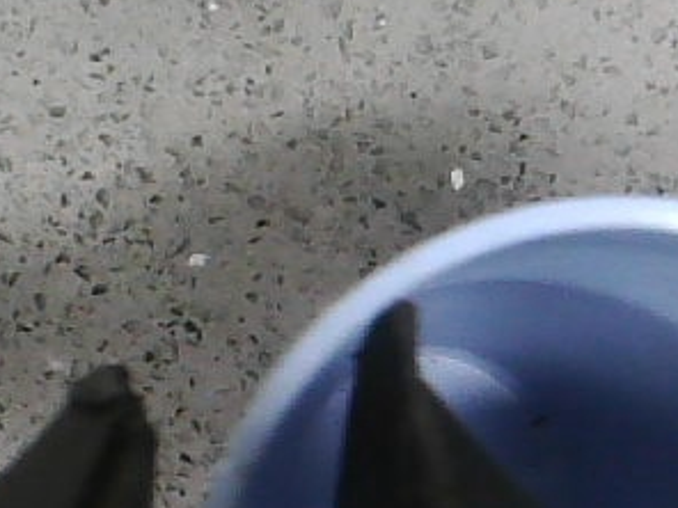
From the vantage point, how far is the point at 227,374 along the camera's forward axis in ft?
0.67

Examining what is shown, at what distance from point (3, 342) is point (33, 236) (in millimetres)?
20

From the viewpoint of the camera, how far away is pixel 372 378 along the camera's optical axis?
118 mm

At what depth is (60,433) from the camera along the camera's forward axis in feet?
0.34

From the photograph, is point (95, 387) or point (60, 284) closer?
point (95, 387)

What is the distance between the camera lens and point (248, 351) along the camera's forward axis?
8.07 inches

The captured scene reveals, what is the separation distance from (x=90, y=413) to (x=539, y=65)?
0.445ft

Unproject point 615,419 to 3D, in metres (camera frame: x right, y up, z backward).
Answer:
(0.042, -0.025, -0.176)

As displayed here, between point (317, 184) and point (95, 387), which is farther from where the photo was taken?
point (317, 184)

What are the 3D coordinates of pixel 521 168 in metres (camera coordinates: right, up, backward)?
(0.034, 0.016, -0.215)

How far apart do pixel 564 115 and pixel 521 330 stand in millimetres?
55

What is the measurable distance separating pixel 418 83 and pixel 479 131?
0.58 inches

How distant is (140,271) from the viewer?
0.20 metres

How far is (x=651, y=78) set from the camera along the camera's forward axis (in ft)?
0.72

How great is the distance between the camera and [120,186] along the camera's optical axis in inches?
8.05

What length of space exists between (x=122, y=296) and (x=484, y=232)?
10.6cm

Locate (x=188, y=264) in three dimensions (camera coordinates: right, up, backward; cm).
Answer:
(-2.8, -0.2, -20.5)

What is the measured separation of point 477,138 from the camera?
0.702 ft

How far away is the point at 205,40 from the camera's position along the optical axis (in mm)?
209

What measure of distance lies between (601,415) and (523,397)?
0.83 inches
